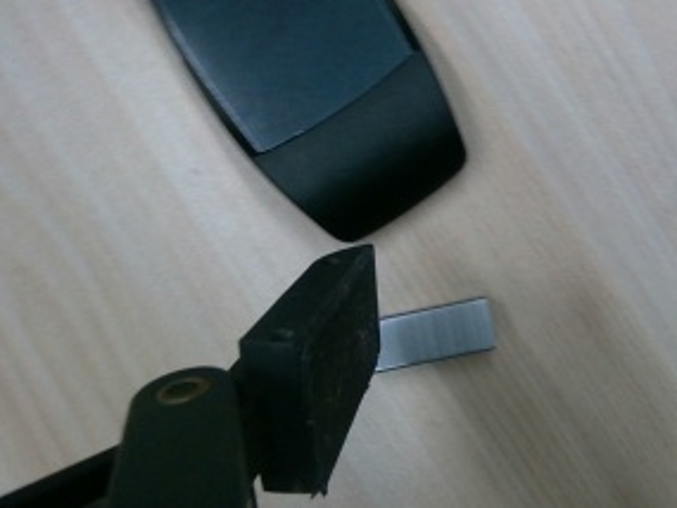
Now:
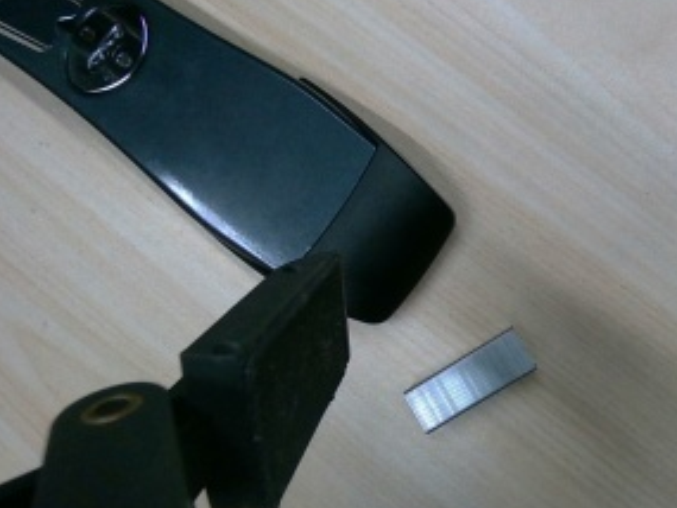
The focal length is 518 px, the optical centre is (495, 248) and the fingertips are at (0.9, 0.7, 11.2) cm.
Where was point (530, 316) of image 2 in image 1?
[505, 292]
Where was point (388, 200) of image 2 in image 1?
[405, 113]
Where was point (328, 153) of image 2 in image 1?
[359, 36]
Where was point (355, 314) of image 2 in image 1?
[324, 222]
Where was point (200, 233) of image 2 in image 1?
[175, 72]
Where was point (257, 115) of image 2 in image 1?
out of view
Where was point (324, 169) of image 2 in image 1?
[347, 52]
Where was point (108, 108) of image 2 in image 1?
out of view
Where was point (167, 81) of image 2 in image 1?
out of view
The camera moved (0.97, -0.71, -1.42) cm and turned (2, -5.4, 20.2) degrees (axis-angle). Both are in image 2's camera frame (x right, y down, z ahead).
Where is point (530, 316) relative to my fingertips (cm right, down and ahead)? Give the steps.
Match in image 1: (505, 292)
Lens distortion: small
Without the rotation = (505, 292) rotated by (-2, 5.4, -20.2) degrees = (571, 295)
Disparity in x = 571 - 530 = 41 px
Pixels from centre = 571 - 495 = 76 px
Depth = (focal length · move right - pixels from centre · move ahead) / disparity = (518 · 0.97 - 76 · (-1.42)) / 41 = (502.46 - (-107.92)) / 41 = 610.38 / 41 = 14.9 cm
Right of the camera = (x - centre x) · depth / focal length = (530 - 495) · 14.9 / 518 = 1.0 cm
Down from the camera = (y - centre y) · depth / focal length = (316 - 248) · 14.9 / 518 = 2.0 cm
Offset = (right, down, depth) - fingertips = (1.0, 2.0, 14.9) - (0.9, 0.7, 11.2) = (0.1, 1.3, 3.7) cm
Between the fingers? no
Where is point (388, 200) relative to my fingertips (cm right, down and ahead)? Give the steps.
Match in image 1: (405, 113)
Lens distortion: small
Without the rotation = (405, 113) rotated by (-2, 5.4, -20.2) degrees = (417, 164)
Disparity in y = 164 - 200 = -36 px
Pixels from centre = 164 - 248 = -84 px
Depth = (focal length · move down - pixels from centre · move ahead) / disparity = (518 · (-0.71) - (-84) · (-1.42)) / (-36) = (-367.78 - 119.28) / (-36) = -487.06 / (-36) = 13.5 cm
Right of the camera = (x - centre x) · depth / focal length = (388 - 495) · 13.5 / 518 = -2.8 cm
Down from the camera = (y - centre y) · depth / focal length = (200 - 248) · 13.5 / 518 = -1.3 cm
Offset = (right, down, depth) - fingertips = (-2.8, -1.3, 13.5) - (0.9, 0.7, 11.2) = (-3.7, -2.0, 2.3) cm
Between the fingers? no
